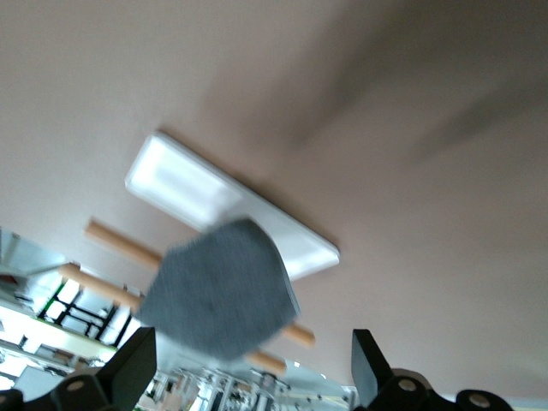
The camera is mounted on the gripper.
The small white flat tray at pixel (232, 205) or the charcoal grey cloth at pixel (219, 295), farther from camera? small white flat tray
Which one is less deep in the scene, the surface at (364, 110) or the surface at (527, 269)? surface at (364, 110)
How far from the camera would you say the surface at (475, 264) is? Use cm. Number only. 33.8
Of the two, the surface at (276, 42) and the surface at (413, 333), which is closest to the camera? surface at (276, 42)
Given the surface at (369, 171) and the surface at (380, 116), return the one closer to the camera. surface at (380, 116)
